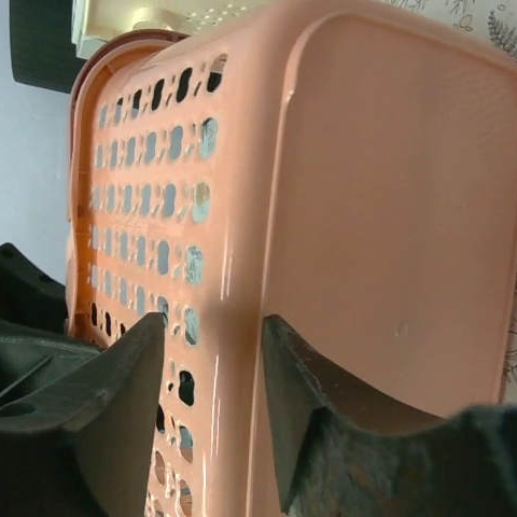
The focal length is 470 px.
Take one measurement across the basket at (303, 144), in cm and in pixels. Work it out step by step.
Actual span ≈ 23.1 cm
Edge pixels: (69, 254), (516, 262)
Span in the image = √((516 - 69)² + (262 - 254)²) = 447 px
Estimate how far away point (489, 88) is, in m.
0.182
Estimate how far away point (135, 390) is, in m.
0.098
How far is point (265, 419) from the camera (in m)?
0.157
